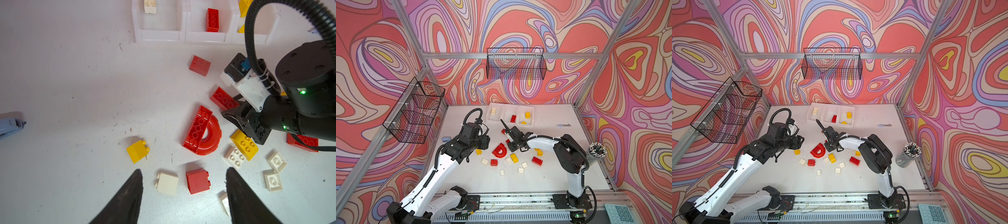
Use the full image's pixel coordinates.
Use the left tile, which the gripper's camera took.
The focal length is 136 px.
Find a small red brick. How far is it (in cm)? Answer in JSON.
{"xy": [198, 180], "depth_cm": 26.8}
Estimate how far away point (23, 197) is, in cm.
24.7
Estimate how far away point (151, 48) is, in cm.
36.1
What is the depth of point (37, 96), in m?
0.294
